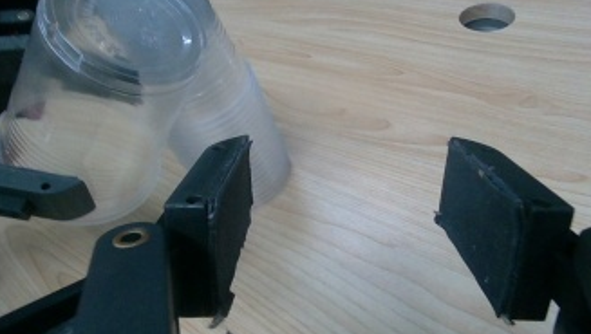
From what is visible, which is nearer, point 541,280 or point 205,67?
point 541,280

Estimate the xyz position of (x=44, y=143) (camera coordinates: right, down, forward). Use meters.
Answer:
(-0.092, -0.009, 0.146)

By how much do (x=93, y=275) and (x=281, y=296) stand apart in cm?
19.5

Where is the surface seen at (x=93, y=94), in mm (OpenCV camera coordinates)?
(-61, -22, 120)

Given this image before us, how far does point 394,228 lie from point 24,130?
0.202m

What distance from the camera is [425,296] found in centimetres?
22.1

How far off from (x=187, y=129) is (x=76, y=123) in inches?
3.80

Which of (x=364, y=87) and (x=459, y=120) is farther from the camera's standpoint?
(x=364, y=87)

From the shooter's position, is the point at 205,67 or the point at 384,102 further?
the point at 384,102

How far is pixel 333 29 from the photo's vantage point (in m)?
0.415

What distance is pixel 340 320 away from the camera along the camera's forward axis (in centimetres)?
22.5

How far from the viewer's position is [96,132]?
5.36 inches

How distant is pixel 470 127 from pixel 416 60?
0.095 m

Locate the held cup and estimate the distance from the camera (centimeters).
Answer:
(96, 96), 12.1 centimeters

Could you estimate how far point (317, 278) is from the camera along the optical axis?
9.62 inches

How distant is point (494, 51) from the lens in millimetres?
333

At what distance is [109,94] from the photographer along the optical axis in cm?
12.0

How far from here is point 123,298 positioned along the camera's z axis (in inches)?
2.19
